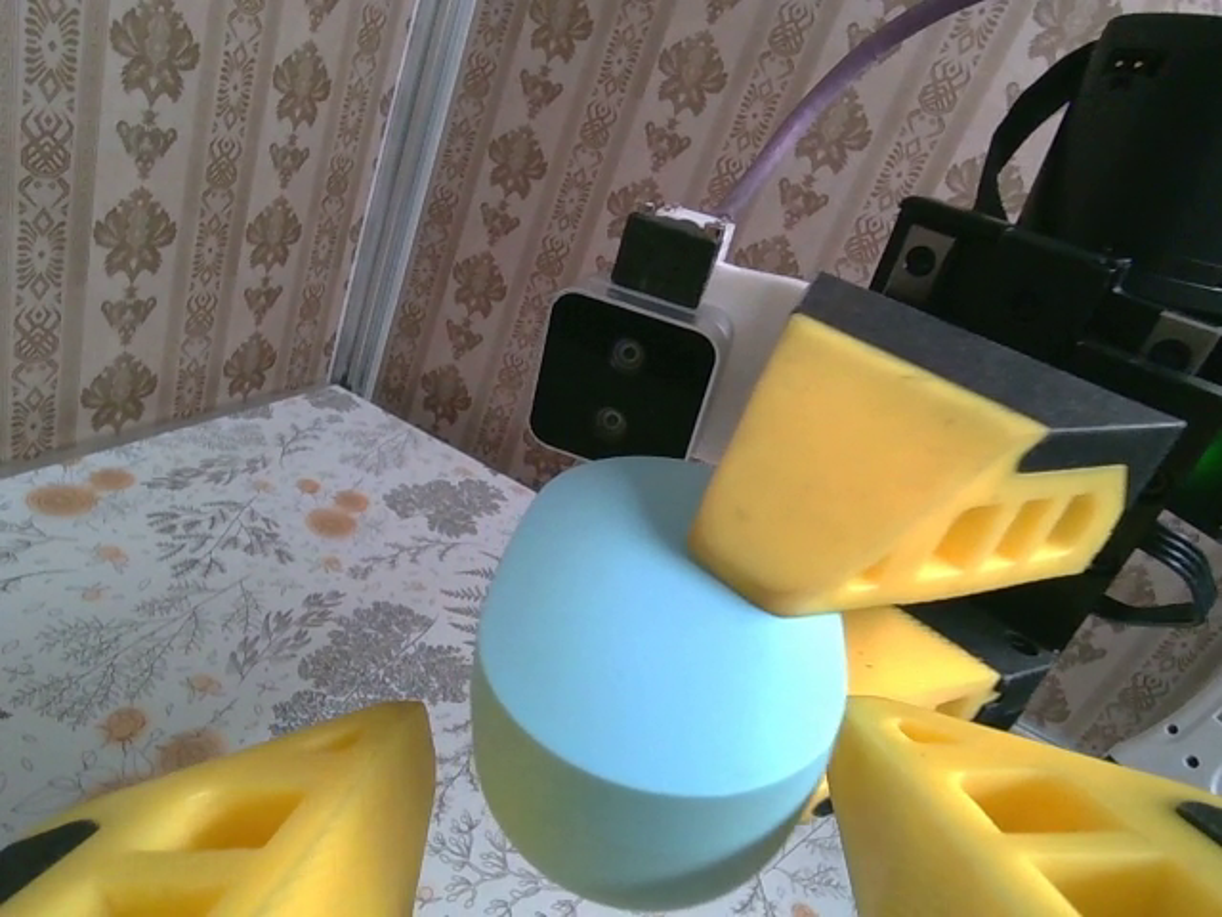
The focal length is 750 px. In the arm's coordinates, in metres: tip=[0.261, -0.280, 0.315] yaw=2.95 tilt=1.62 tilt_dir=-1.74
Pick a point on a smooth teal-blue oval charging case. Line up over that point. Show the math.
Smooth teal-blue oval charging case: pixel (655, 717)
Going straight down, the gripper lands at: (631, 732)
Error right in the image ≈ -0.005 m, ignoring height (the point only appears right of the landing spot because of the viewpoint)
Error up in the image ≈ -0.020 m, ignoring height (the point only appears above the landing spot because of the viewpoint)
Image right, in the arm's axes = (cos(yaw), sin(yaw)) = (cos(2.95), sin(2.95)) = (-0.982, 0.190)
Image up, in the arm's axes = (-sin(yaw), cos(yaw)) = (-0.190, -0.982)
Move = error right × image right + error up × image up = -0.005 × (-0.982, 0.190) + (-0.020) × (-0.190, -0.982) = (0.009, 0.019) m
New position = tip + move = (0.261, -0.280) + (0.009, 0.019) = (0.270, -0.261) m
Distance to move = √(0.009² + 0.019²) = 0.021 m
Lined up already (within 0.02 m)? 0.021 ≥ 0.02, so no
